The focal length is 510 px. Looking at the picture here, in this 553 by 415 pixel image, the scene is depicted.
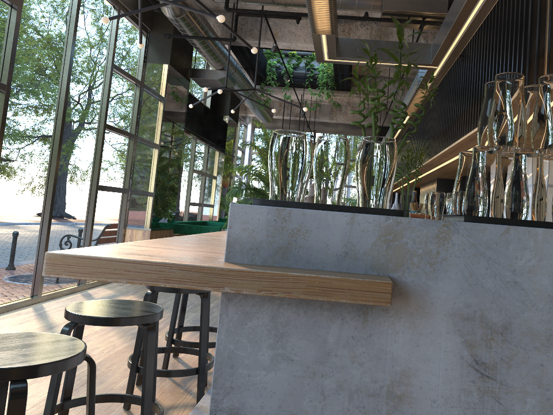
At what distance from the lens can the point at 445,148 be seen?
584 cm

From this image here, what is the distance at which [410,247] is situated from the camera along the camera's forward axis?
4.20 feet

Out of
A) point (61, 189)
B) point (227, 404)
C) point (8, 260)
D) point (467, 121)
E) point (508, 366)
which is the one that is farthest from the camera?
point (61, 189)

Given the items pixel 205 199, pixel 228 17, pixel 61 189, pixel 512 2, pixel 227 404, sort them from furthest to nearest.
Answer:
pixel 205 199 → pixel 228 17 → pixel 61 189 → pixel 512 2 → pixel 227 404

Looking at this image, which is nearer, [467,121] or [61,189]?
[467,121]

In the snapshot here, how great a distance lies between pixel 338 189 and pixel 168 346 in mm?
2729

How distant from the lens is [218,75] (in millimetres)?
8714

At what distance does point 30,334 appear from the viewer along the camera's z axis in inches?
74.6

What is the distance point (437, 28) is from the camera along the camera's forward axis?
211 inches

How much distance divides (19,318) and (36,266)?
0.85 meters

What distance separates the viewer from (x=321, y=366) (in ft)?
4.28

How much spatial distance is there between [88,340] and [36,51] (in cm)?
298

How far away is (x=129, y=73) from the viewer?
24.3 ft

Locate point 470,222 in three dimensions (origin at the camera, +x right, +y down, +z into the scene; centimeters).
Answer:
(50, 4, 127)

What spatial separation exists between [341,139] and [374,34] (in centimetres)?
740

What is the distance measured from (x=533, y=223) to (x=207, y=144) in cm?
1083

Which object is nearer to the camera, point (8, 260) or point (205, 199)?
point (8, 260)

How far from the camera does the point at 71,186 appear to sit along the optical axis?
6.39m

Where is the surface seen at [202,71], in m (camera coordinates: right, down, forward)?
(-1.26, -2.34, 8.75)

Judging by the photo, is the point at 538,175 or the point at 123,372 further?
the point at 123,372

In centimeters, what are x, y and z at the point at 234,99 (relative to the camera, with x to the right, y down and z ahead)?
(-100, -257, 1219)

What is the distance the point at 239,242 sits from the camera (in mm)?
1340

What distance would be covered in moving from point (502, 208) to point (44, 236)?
5551 millimetres
